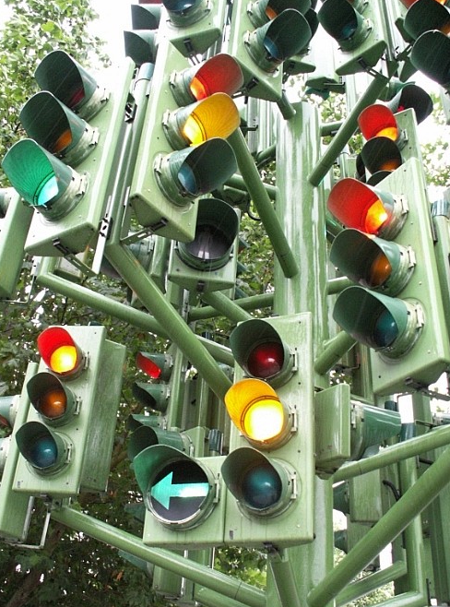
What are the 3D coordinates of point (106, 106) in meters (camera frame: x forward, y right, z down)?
(3.47, -0.59, -0.98)

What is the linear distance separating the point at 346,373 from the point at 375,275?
327 centimetres

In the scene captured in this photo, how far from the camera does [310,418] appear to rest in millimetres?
2774

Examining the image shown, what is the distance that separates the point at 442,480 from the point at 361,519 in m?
1.94

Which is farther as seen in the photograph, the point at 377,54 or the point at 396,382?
the point at 377,54

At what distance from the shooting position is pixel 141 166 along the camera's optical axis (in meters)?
3.18

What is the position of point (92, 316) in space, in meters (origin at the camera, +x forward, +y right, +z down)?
(8.48, -1.61, 0.16)

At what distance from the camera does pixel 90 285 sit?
8030 millimetres

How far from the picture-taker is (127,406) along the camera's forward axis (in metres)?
9.13

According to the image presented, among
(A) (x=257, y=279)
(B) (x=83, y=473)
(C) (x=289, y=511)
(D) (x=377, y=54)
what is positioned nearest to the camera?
(C) (x=289, y=511)

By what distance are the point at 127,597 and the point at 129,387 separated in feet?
7.98

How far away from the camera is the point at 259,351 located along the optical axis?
312 cm

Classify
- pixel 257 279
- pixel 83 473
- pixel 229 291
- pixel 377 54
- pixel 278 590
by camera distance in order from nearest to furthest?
pixel 278 590
pixel 83 473
pixel 377 54
pixel 229 291
pixel 257 279

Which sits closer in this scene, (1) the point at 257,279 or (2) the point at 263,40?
(2) the point at 263,40

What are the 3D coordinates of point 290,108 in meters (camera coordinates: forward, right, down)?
(6.00, 0.57, -1.68)

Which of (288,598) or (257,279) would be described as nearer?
(288,598)

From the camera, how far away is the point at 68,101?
3446 millimetres

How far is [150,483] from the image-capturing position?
3.07m

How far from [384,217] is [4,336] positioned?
6.31 m

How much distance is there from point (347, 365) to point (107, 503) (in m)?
3.97

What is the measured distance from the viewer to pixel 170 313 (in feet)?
11.9

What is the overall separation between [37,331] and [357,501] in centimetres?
495

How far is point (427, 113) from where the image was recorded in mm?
4940
